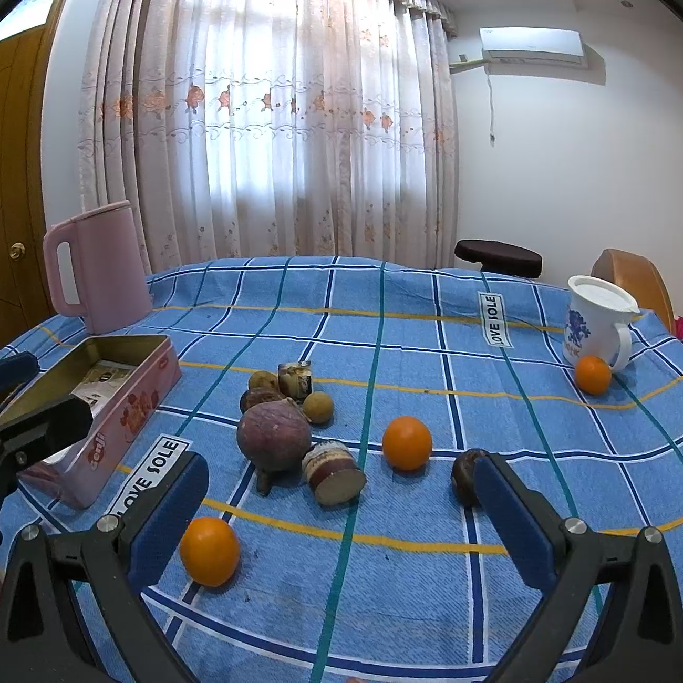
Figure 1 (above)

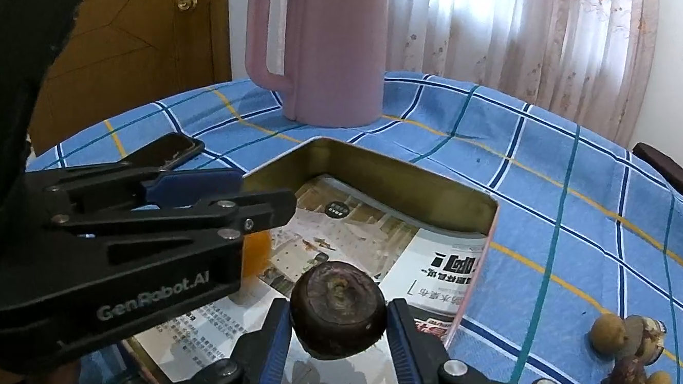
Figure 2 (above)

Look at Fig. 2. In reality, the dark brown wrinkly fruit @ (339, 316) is 0.04 m wide.
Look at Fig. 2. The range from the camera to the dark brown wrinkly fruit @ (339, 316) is 0.11 m.
